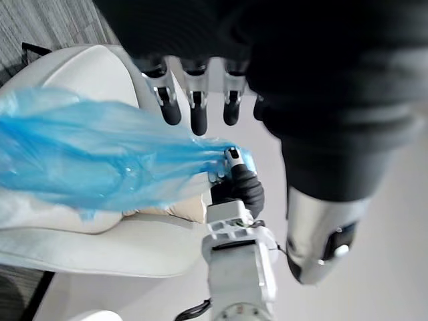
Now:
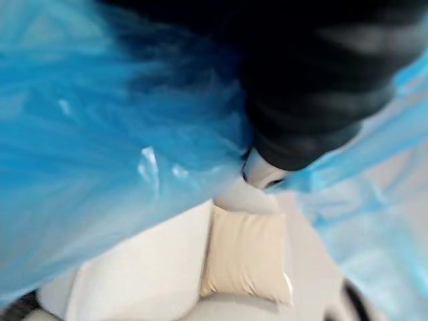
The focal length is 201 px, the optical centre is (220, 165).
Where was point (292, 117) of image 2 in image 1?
on the gripper
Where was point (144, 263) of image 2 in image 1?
hidden
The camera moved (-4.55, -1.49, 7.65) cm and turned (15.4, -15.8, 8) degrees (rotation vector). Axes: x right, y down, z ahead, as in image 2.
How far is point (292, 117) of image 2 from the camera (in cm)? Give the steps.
In image 1: it moves with the camera, so can't triangulate
Estimated depth: about 6.4 cm
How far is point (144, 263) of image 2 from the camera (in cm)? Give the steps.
In image 1: hidden, so can't triangulate
Estimated depth: about 49.7 cm
